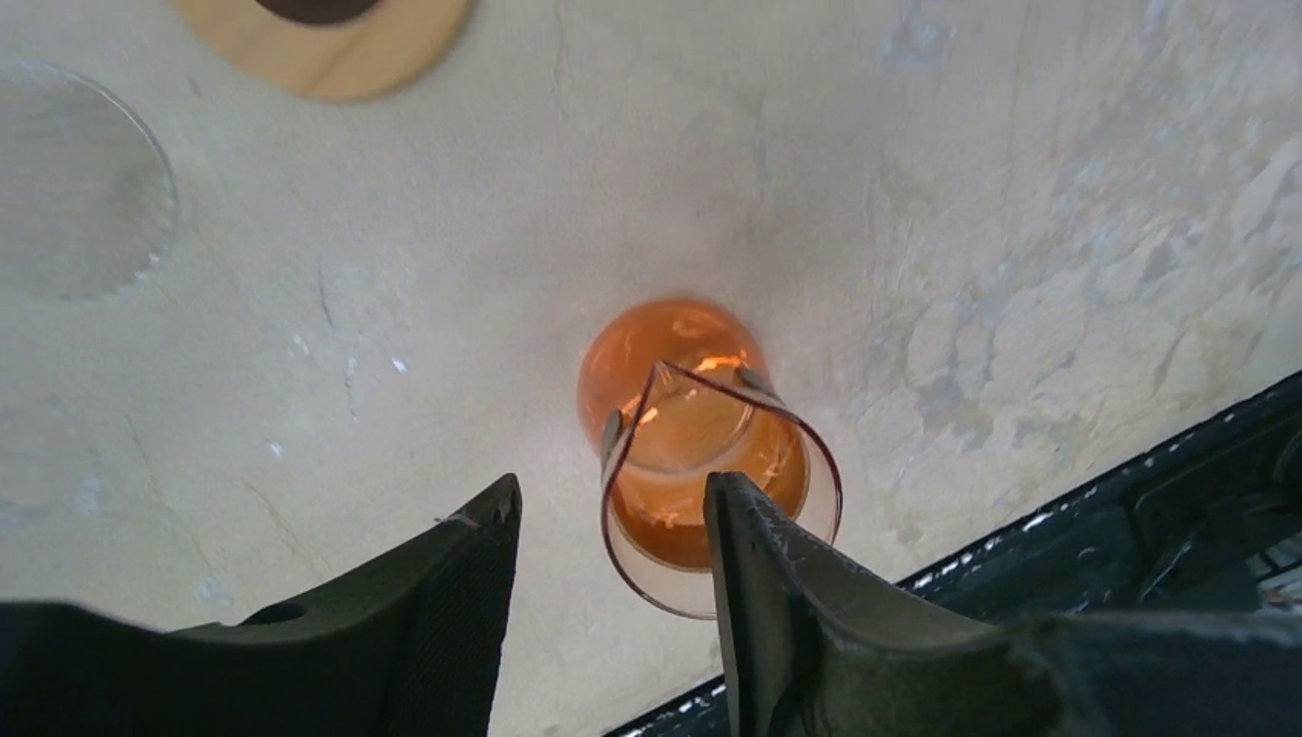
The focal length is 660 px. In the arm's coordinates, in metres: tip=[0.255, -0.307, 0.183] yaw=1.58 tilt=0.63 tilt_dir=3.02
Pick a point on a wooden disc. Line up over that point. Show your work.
Wooden disc: pixel (360, 57)
Spot straight below the gripper: (610, 356)
Gap right in the image ≈ -0.098 m
Gap up in the image ≈ 0.123 m
Image right, in the arm's axes = (cos(yaw), sin(yaw)) = (cos(1.58), sin(1.58)) = (-0.009, 1.000)
Image up, in the arm's axes = (-sin(yaw), cos(yaw)) = (-1.000, -0.009)
Move = gap right × image right + gap up × image up = -0.098 × (-0.009, 1.000) + 0.123 × (-1.000, -0.009) = (-0.122, -0.099) m
Target = tip + move = (0.255, -0.307) + (-0.122, -0.099) = (0.133, -0.406) m
Distance to move = √((-0.122)² + (-0.099)²) = 0.157 m
Lined up already (within 0.02 m)? 0.157 ≥ 0.02, so no
